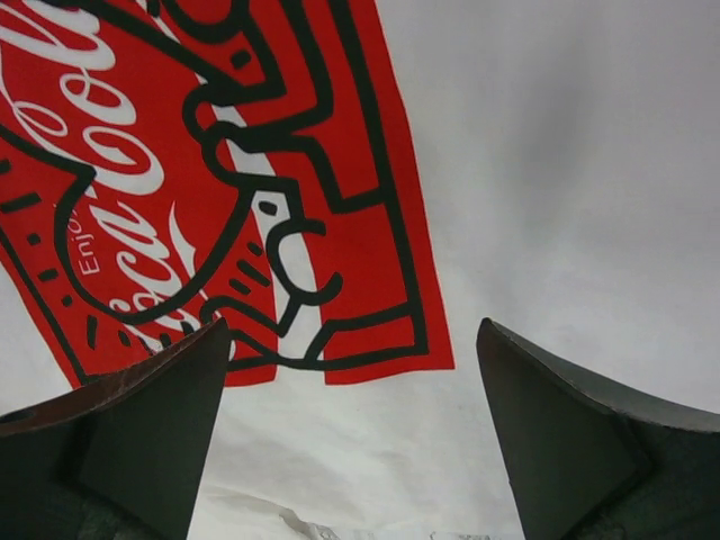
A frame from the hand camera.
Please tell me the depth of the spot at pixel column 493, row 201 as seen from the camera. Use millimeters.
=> About 180 millimetres
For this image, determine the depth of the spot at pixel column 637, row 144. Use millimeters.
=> About 159 millimetres
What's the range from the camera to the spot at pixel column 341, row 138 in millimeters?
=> About 185 millimetres
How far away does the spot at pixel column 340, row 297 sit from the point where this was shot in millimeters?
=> About 218 millimetres
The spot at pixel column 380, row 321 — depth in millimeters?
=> About 218 millimetres
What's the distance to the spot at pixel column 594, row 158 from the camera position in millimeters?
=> About 165 millimetres
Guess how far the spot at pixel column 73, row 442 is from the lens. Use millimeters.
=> About 68 millimetres
